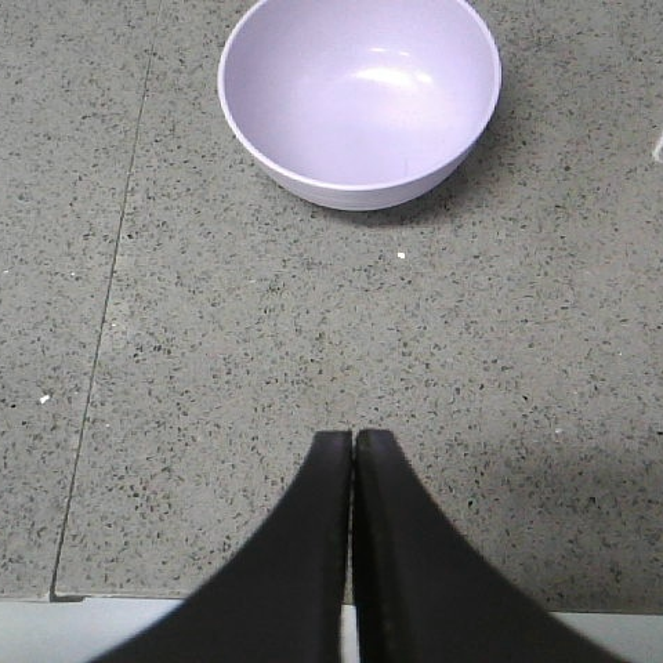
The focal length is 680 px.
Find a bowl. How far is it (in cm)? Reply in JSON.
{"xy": [358, 100], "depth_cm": 37.4}
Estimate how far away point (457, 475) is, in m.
0.306
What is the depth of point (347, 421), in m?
0.317
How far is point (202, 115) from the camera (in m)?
0.388
